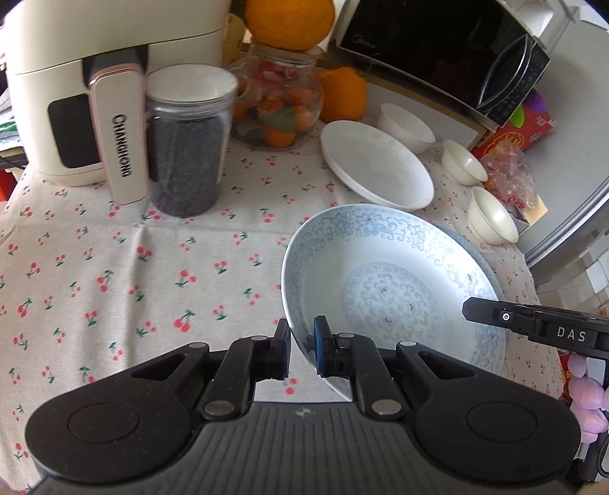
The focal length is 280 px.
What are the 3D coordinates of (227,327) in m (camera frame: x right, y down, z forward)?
(-0.056, 0.051, 0.202)

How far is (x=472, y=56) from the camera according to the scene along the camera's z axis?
34.9cm

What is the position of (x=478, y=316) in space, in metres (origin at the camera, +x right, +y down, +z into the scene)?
(0.128, 0.042, 0.175)

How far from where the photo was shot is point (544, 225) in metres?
0.68

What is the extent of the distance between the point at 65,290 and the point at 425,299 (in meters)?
0.28

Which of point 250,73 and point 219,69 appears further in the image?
point 250,73

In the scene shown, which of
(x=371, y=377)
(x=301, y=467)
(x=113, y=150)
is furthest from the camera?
(x=113, y=150)

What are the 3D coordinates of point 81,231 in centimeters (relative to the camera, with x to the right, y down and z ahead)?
(-19.4, -2.4, 19.4)

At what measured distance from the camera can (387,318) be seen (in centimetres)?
18.2

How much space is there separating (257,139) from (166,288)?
0.20 m

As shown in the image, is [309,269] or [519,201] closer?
[309,269]

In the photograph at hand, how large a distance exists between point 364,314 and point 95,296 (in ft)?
0.65

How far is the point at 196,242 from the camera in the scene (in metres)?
0.23

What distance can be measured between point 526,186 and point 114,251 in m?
0.90

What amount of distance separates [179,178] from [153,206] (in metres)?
0.05

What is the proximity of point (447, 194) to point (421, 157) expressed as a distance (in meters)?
0.09

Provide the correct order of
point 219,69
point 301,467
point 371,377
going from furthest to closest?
point 219,69
point 371,377
point 301,467

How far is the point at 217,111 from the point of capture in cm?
16.7

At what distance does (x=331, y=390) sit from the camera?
0.20m

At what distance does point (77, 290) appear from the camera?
17.1cm

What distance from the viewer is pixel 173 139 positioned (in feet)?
0.56

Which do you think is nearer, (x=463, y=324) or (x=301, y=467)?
(x=301, y=467)

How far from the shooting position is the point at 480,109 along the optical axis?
0.44 m
